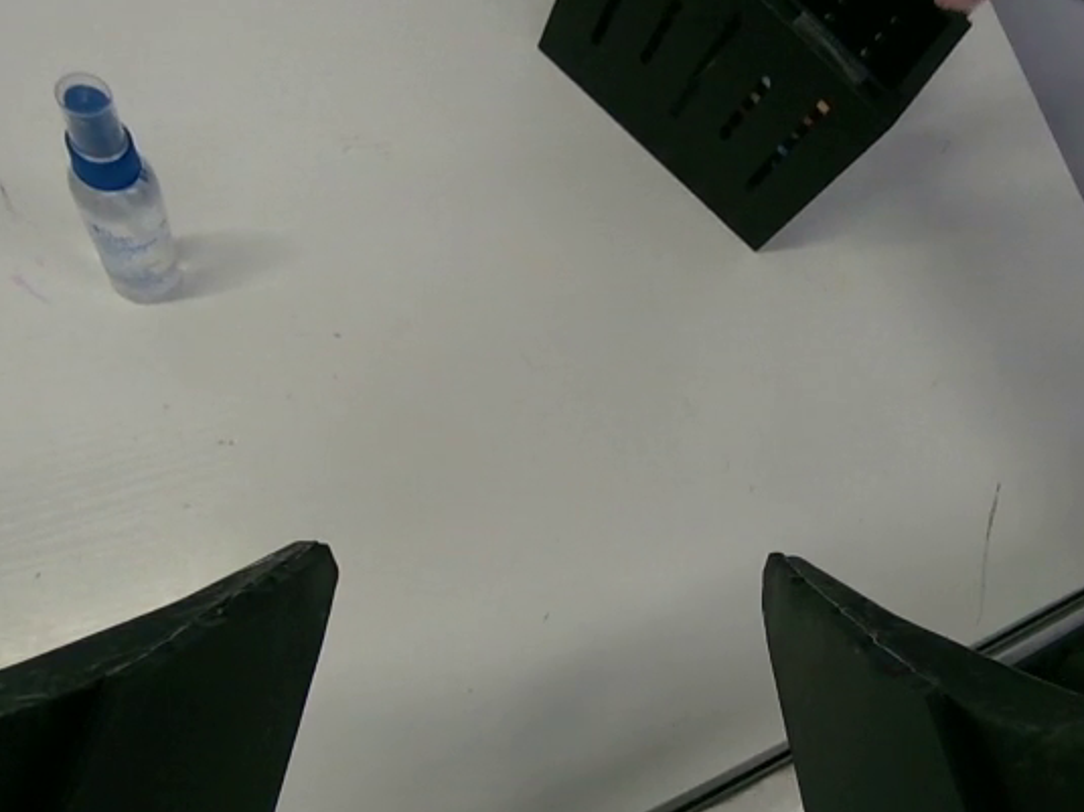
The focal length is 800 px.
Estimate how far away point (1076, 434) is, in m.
0.570
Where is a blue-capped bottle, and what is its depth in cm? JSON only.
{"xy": [114, 181], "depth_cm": 29.4}
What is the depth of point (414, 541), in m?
0.394
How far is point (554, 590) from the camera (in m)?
0.412
